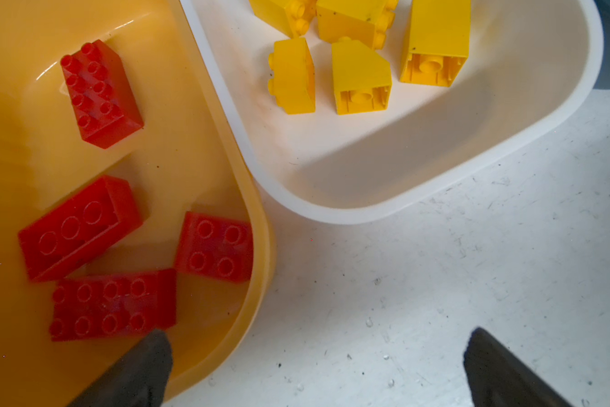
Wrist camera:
From the end effector fingertips to the red lego seen at (78, 230) it is 16 centimetres.
From the end effector fingertips to the white tray seen at (345, 169) it is 11 centimetres.
From the end effector fingertips to the yellow brick seen at (439, 31) it is 16 centimetres.
